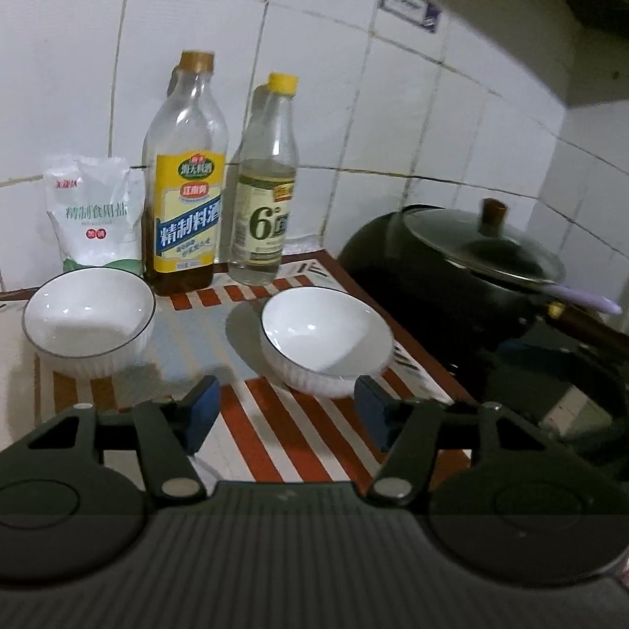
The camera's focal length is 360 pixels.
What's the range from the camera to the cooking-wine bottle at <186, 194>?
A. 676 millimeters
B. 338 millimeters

B

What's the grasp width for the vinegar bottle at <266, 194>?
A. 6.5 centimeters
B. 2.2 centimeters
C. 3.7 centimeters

A

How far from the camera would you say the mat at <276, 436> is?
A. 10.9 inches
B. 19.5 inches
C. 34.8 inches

A

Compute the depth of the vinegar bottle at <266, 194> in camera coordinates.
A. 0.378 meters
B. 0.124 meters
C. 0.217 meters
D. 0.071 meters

A

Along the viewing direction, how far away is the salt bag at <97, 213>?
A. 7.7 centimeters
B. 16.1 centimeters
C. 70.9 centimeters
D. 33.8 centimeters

D

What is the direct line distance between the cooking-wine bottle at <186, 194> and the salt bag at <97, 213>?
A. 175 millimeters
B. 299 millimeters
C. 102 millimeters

C

